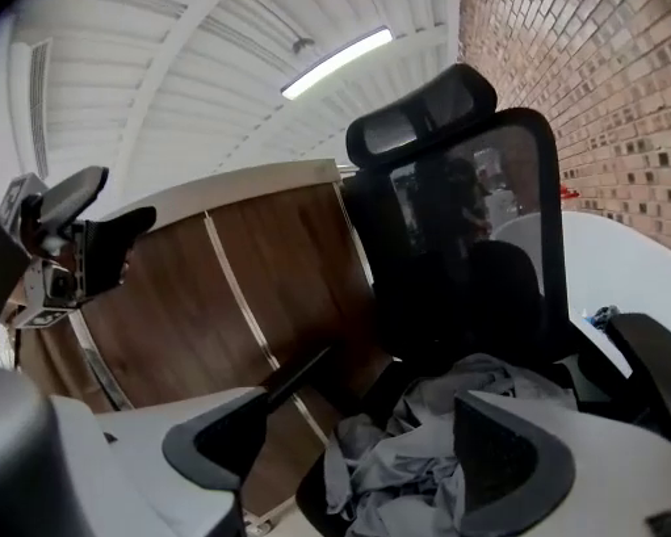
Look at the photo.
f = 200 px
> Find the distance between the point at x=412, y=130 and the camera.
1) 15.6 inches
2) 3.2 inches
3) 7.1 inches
1) 15.6 inches
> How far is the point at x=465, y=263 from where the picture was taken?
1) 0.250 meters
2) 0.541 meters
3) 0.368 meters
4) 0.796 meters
3) 0.368 meters
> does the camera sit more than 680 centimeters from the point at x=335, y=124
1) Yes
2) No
2) No
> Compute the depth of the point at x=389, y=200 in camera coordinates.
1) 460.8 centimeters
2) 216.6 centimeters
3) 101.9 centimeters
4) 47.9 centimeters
4) 47.9 centimeters
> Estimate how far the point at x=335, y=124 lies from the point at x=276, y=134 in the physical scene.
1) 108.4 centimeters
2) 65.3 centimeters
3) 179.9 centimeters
1) 108.4 centimeters
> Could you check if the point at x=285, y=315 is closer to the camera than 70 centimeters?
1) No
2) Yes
2) Yes
